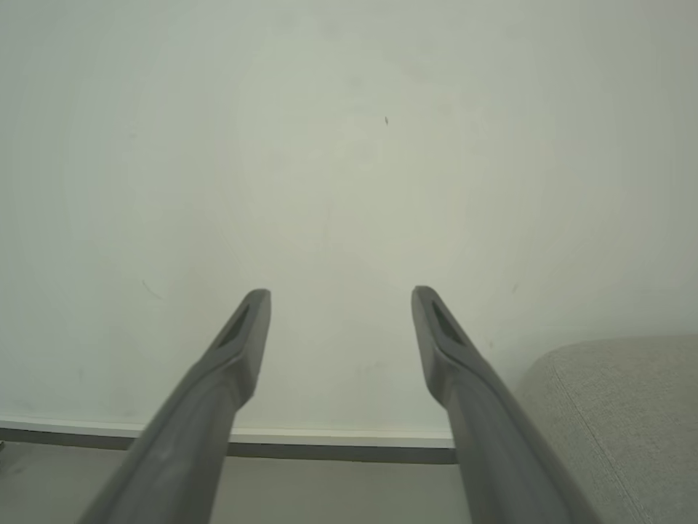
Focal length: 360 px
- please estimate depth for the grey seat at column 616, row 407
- Its depth is about 29.7 cm.
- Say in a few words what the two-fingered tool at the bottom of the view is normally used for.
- Gripping and picking up objects.
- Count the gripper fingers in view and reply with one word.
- Two
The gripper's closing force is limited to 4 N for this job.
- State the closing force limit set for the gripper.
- The gripper's closing force is limited to 4 N.
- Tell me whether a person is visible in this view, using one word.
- No
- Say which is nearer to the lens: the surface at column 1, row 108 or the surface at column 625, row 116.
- The surface at column 625, row 116 is nearer the lens.
